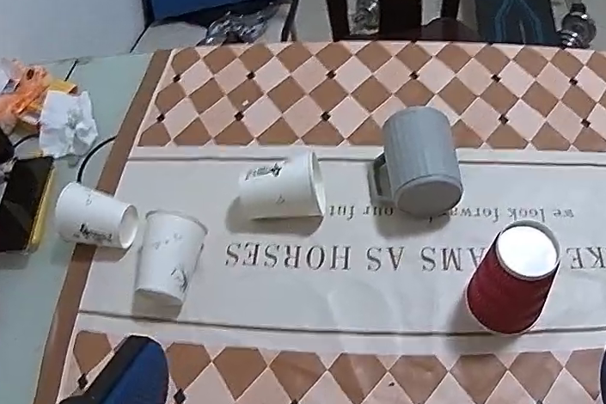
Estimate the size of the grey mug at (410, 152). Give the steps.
Physical size ≈ 11.7 cm
Endpoints: (403, 110), (422, 216)
Size in the image = √((422 − 403)² + (216 − 110)²) = 108 px
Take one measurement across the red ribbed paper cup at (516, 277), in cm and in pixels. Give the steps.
Physical size ≈ 6.8 cm
Endpoints: (481, 260), (548, 294)
Size in the image = √((548 − 481)² + (294 − 260)²) = 75 px
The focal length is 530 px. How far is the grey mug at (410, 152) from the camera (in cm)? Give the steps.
Depth = focal length × physical size / size in the image = 530 × 11.7 / 108 = 57.4 cm
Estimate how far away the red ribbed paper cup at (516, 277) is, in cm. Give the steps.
Depth = focal length × physical size / size in the image = 530 × 6.8 / 75 = 48.1 cm
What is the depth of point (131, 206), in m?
0.556
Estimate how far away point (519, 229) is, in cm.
45.8
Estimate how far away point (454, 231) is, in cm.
57.7
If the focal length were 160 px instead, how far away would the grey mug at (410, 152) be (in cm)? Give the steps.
Depth = focal length × physical size / size in the image = 160 × 11.7 / 108 = 17.3 cm
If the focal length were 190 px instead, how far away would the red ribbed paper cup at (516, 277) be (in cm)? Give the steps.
Depth = focal length × physical size / size in the image = 190 × 6.8 / 75 = 17.2 cm
